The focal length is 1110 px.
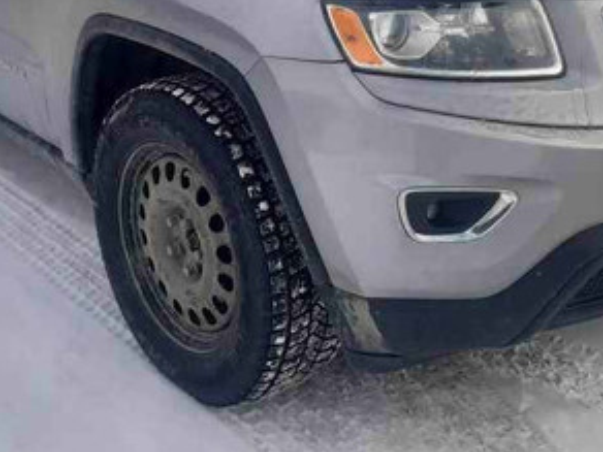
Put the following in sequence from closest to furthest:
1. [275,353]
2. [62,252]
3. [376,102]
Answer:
[376,102]
[275,353]
[62,252]

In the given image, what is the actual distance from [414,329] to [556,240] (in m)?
0.34

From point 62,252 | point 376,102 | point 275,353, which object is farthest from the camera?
point 62,252

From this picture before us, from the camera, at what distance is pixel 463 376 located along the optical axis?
3.02m

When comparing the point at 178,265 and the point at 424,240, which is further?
the point at 178,265

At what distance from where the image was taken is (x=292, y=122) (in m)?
2.27

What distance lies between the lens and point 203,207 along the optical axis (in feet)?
8.67

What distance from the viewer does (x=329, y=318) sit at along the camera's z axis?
2474 mm

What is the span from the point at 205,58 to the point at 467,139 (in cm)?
63

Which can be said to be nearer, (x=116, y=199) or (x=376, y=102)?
(x=376, y=102)

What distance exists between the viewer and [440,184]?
2.20m

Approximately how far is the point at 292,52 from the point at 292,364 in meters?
0.78

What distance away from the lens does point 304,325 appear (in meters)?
2.57

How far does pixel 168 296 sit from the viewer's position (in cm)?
287

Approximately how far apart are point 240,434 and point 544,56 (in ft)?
3.88

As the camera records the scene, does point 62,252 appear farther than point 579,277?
Yes

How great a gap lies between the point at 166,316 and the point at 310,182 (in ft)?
2.60

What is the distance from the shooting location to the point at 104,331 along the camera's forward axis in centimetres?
316

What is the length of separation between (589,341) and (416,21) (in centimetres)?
134

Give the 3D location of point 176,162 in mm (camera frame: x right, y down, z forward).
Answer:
(-301, -154, 2665)

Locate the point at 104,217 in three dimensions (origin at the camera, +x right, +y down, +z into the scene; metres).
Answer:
(-0.53, -0.02, 2.95)

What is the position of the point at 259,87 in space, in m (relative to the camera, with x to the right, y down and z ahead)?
(-0.09, -0.29, 2.32)

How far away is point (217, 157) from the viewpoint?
246cm
